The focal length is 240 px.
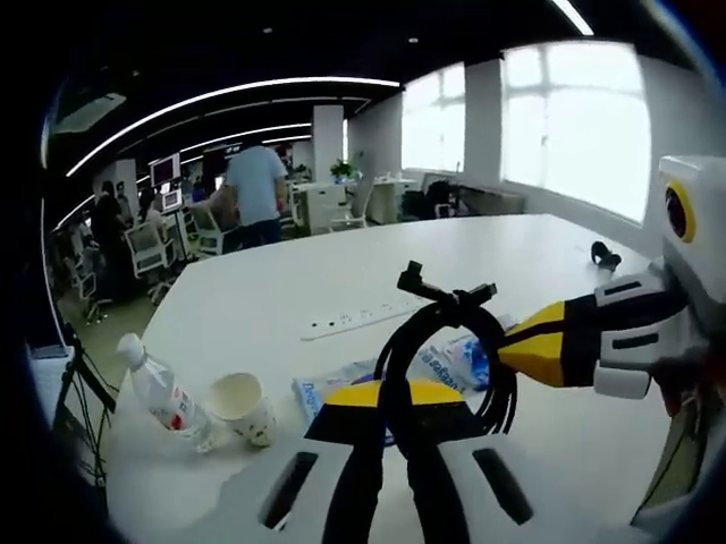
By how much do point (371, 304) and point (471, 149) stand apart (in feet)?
9.86

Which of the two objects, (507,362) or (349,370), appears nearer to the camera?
(507,362)

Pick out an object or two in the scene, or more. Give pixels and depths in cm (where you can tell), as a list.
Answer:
- plastic bottle [163, 391]
- paper cup [241, 405]: 21.8 cm
- coiled black cable [448, 350]
- white power strip [363, 316]: 46.5 cm
- white table [532, 249]: 80.9 cm

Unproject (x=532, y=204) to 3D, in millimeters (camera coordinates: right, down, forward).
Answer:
(1535, -793, 2117)

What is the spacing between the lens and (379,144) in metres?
4.70

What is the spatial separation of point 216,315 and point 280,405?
1.042ft

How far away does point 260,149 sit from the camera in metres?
1.60

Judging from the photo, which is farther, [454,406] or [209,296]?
[209,296]

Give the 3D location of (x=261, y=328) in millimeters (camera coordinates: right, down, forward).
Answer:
(-250, 96, 423)

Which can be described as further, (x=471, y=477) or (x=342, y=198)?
(x=342, y=198)

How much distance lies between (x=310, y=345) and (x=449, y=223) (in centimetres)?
89.9

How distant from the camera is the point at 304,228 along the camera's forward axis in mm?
3069

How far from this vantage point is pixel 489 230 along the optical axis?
1.01 m

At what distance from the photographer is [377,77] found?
10.448 feet

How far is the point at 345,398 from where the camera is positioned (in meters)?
0.09

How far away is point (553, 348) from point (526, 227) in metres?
1.27

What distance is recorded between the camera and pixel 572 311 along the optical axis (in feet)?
0.36

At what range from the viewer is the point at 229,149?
228.3 cm
